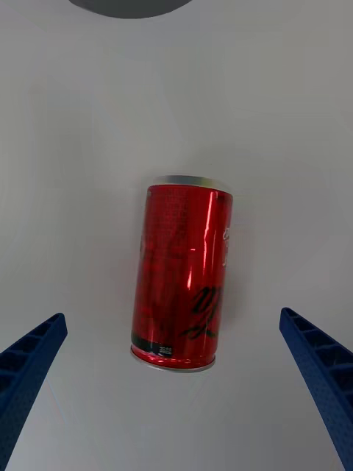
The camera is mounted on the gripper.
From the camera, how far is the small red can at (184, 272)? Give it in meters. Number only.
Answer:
0.15
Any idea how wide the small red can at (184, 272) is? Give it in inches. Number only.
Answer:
2
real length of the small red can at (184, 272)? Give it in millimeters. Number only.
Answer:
103
